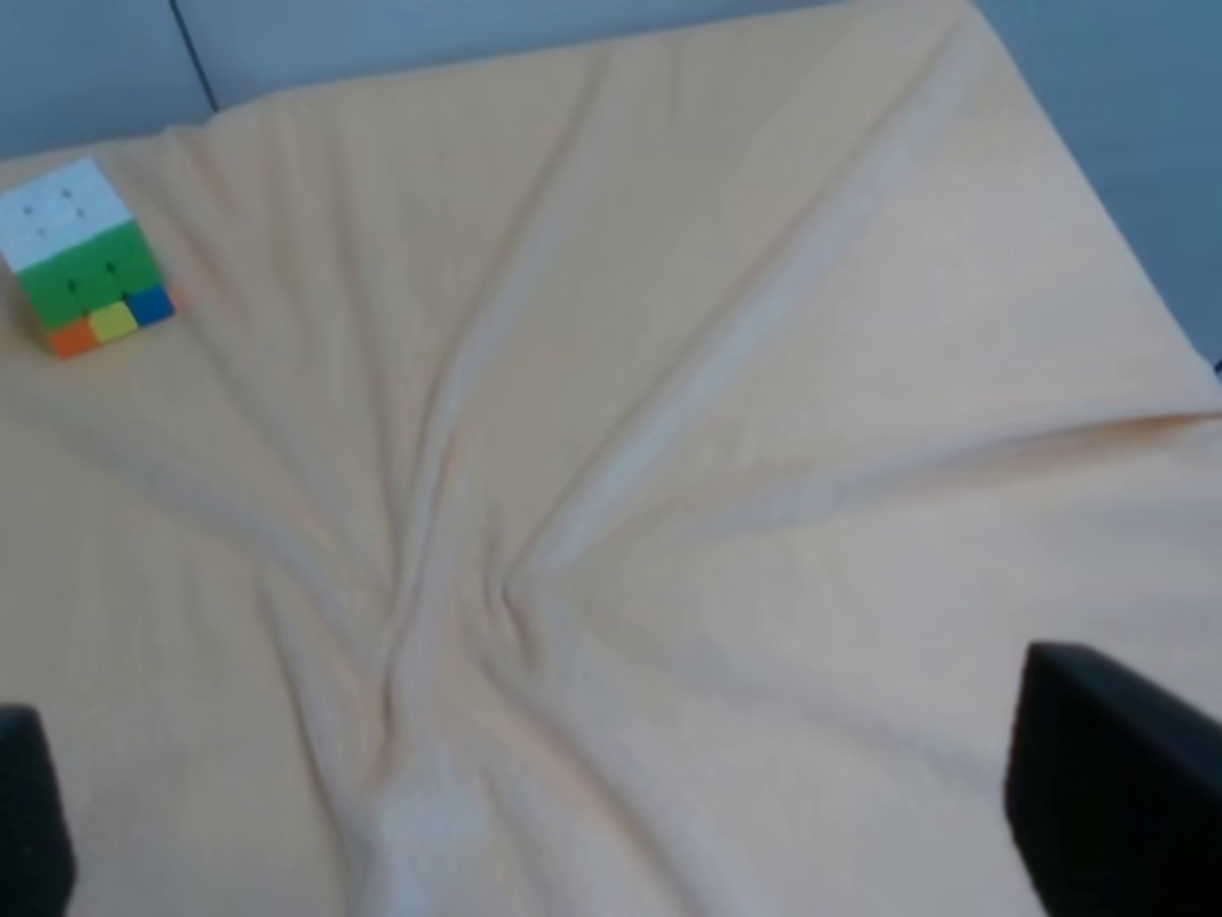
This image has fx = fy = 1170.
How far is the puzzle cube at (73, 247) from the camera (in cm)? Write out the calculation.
Real span ≈ 7.7 cm
Endpoints: (40, 176), (115, 339)
Span in pixels = √((115 − 40)² + (339 − 176)²) = 179 px
Distance from the camera = focal length × real span ÷ span in pixels = 1170 × 7.7 ÷ 179 = 50.3 cm
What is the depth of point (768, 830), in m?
0.382
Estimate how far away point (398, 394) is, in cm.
50.2
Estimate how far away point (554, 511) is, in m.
0.460
